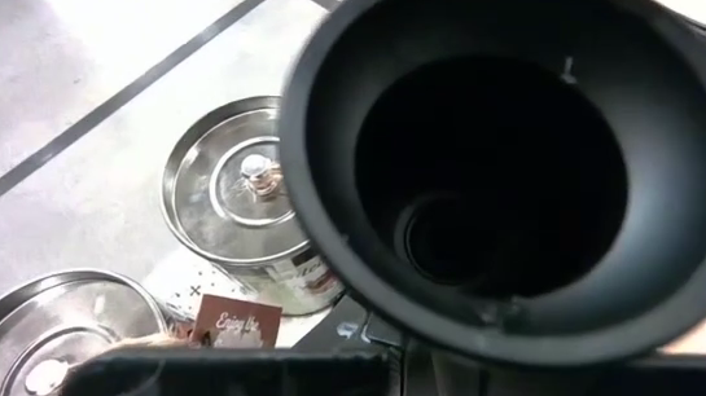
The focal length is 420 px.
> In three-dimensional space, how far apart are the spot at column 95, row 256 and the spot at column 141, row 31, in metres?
1.04 m.
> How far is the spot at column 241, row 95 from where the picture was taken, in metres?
1.65 m.
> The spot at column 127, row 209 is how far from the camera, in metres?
1.47 m.
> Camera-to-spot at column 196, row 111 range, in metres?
1.63 m.
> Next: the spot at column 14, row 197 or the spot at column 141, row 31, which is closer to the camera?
The spot at column 14, row 197.
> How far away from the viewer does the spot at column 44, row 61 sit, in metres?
1.84 m.
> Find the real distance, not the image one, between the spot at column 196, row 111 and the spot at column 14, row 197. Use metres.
0.69 m.
